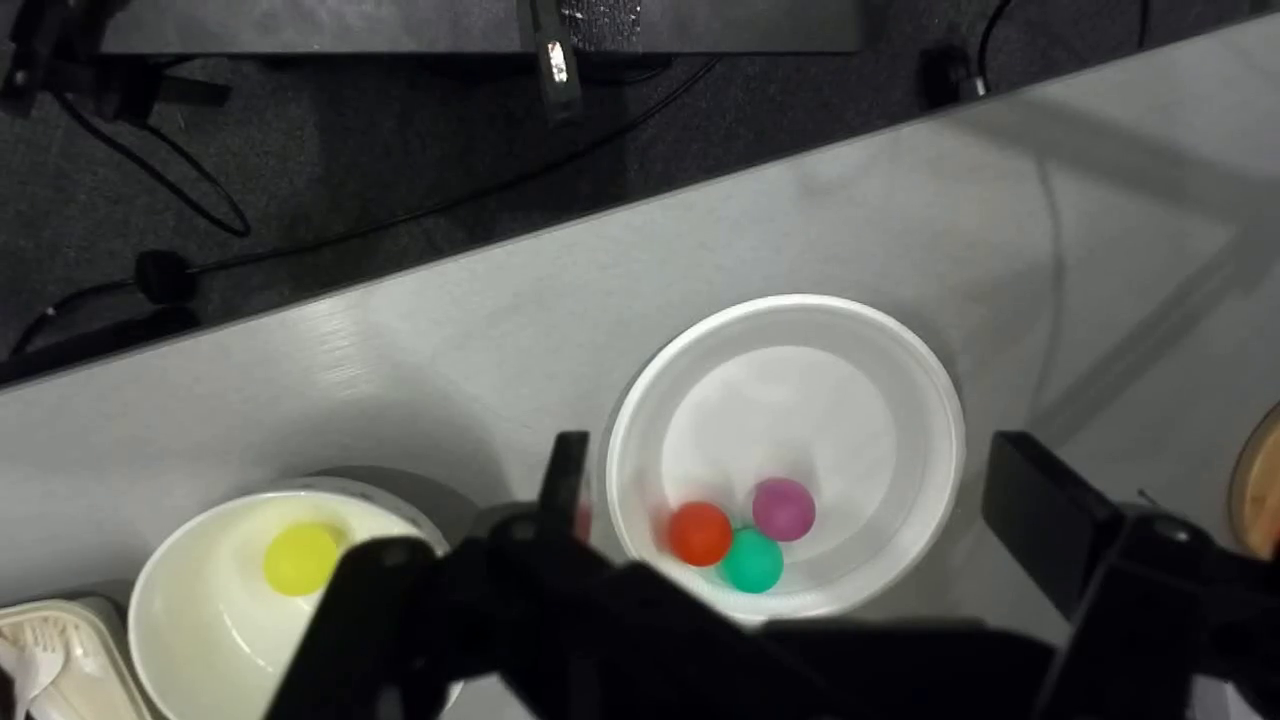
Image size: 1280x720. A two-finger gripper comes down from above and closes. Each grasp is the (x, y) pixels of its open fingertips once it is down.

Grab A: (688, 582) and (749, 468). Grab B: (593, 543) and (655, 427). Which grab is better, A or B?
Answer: A

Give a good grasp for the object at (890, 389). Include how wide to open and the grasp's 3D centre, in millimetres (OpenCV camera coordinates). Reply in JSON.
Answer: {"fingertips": [[674, 570], [752, 466]], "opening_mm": 86, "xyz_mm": [45, 100, 472]}

